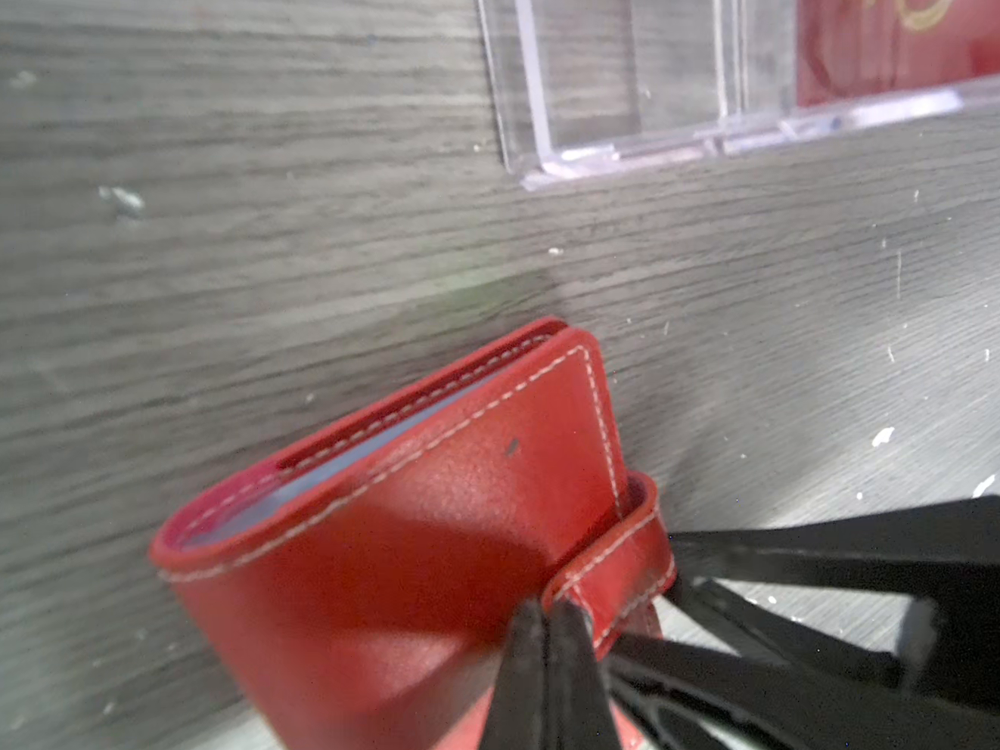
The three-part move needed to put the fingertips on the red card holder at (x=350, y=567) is three centimetres left, three centimetres up and one centimetre back.
